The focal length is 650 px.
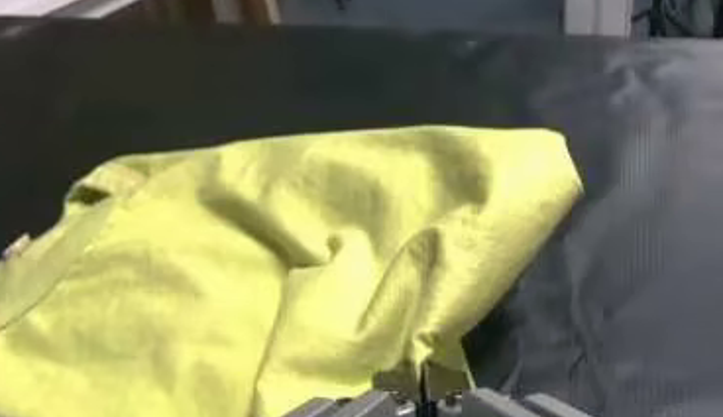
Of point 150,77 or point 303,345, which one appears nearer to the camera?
point 303,345

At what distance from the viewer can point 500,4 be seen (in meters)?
3.124

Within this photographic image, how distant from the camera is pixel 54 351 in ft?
0.917

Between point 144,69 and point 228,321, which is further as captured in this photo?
point 144,69

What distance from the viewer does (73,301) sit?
0.969 ft

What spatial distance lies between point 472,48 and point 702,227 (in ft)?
0.939

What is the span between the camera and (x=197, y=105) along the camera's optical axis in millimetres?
529

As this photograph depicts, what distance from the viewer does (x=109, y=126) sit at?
518 mm

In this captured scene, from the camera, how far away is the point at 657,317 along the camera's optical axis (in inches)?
10.97

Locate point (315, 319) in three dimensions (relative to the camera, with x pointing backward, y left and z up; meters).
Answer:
(-0.269, 0.019, -0.046)

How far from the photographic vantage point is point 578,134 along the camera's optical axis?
0.416 metres

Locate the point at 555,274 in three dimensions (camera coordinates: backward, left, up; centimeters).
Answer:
(-31.0, -9.4, -3.2)

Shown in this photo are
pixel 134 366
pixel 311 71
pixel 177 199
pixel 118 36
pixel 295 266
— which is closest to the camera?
pixel 134 366

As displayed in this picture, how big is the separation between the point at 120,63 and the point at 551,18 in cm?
261.1

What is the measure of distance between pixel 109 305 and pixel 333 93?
276 mm

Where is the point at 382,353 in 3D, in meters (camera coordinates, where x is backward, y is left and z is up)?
(-0.258, -0.008, -0.058)

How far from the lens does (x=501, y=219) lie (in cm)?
26.1

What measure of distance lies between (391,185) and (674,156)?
0.644 ft

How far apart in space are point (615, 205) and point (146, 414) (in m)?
0.257

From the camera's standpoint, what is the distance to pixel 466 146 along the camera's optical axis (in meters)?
0.289

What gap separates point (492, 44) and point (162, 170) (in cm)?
31.7

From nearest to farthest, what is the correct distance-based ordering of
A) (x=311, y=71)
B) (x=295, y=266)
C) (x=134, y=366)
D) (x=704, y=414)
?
(x=704, y=414) < (x=134, y=366) < (x=295, y=266) < (x=311, y=71)
